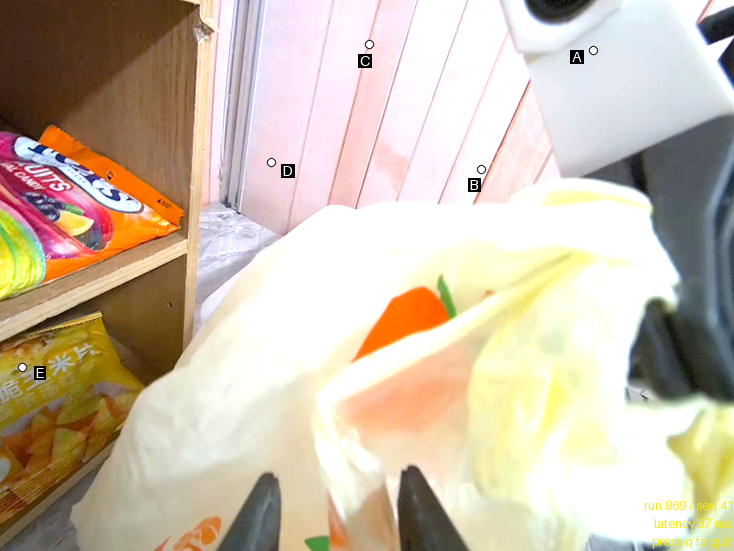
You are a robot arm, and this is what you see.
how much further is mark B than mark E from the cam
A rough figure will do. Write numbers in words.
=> thirty-two centimetres
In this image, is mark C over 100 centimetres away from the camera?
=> no
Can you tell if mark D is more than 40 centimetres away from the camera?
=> yes
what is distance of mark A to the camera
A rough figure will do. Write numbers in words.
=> twelve centimetres
